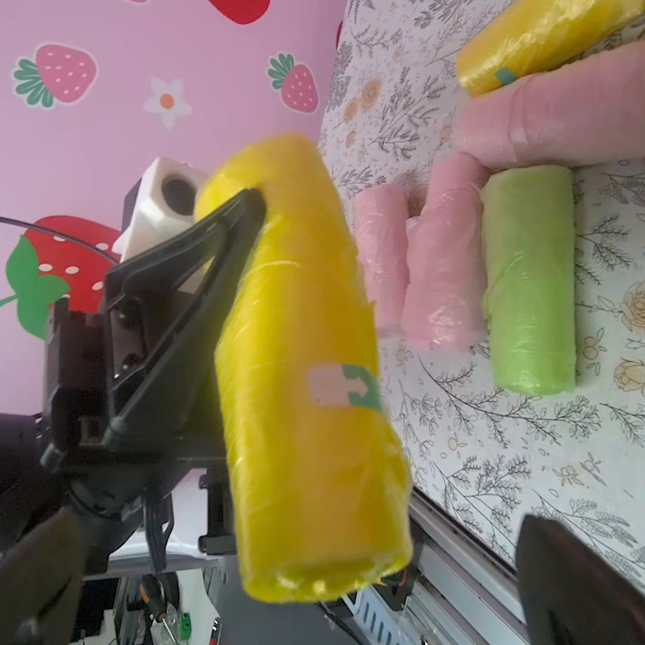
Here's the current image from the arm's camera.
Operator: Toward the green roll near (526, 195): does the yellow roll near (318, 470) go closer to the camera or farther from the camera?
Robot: Farther.
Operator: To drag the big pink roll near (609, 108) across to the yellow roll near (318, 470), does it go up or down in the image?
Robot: Down.
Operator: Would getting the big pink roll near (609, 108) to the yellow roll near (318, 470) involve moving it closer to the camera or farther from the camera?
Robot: Closer.
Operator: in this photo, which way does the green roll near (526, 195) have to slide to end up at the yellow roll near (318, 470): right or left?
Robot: Left.
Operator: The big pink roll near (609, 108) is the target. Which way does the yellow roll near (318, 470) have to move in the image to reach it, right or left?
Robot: Right.
